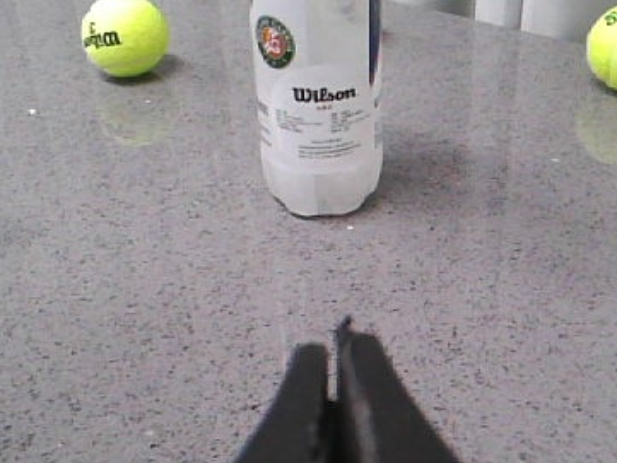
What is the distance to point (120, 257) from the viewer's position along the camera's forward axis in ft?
1.598

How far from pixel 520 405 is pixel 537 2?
454 mm

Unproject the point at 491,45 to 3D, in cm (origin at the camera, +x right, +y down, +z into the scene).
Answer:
(15.9, -16.2, 71.9)

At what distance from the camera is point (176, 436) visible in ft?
1.239

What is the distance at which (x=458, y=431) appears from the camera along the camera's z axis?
0.374 metres

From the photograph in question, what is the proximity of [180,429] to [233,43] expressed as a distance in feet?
1.447

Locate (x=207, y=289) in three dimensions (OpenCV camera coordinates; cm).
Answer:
(-5.4, 3.1, 45.9)

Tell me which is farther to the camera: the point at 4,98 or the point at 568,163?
the point at 4,98

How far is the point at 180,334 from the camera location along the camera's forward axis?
1.414 ft

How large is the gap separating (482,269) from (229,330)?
0.470 feet

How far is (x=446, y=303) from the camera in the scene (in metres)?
0.443

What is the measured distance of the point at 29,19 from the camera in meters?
0.807

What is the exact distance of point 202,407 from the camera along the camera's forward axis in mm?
391

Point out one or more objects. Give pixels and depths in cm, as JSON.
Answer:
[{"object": "can", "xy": [317, 23], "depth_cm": 43.2}]

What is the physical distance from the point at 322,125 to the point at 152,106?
220 millimetres

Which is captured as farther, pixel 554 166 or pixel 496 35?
pixel 496 35

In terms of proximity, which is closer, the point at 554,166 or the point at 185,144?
the point at 554,166

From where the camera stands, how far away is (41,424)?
0.387 metres
